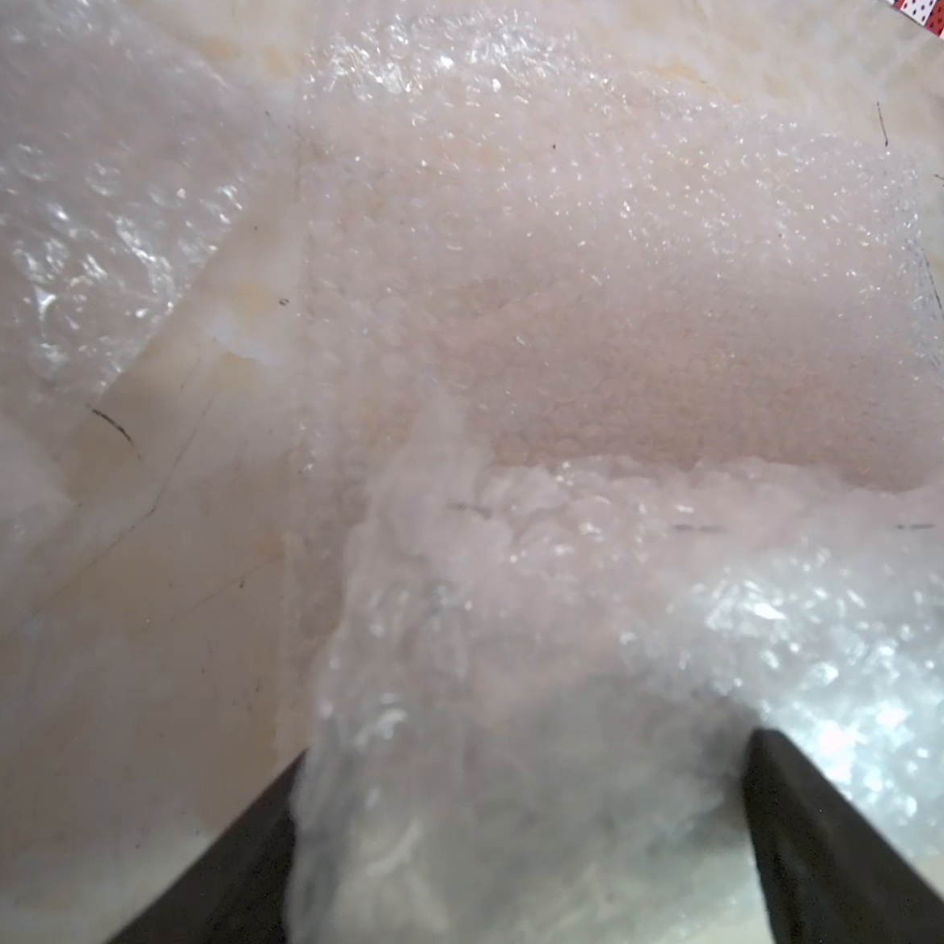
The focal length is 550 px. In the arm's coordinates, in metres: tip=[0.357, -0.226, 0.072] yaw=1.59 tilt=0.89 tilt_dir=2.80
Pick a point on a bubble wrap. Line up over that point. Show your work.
Bubble wrap: at (69, 153)
Going straight down, the gripper lands at: (453, 728)
Gap right in the picture ≈ -0.095 m
Gap up in the picture ≈ 0.104 m
Picture right, in the arm's axes = (cos(yaw), sin(yaw)) = (cos(1.59), sin(1.59)) = (-0.019, 1.000)
Picture up, in the arm's axes = (-sin(yaw), cos(yaw)) = (-1.000, -0.019)
Move = gap right × picture right + gap up × picture up = -0.095 × (-0.019, 1.000) + 0.104 × (-1.000, -0.019) = (-0.102, -0.097) m
Goal = tip + move = (0.357, -0.226) + (-0.102, -0.097) = (0.255, -0.323) m
Distance to move = √((-0.102)² + (-0.097)²) = 0.141 m
Lined up before the move (within 0.02 m)? 0.141 ≥ 0.02, so no
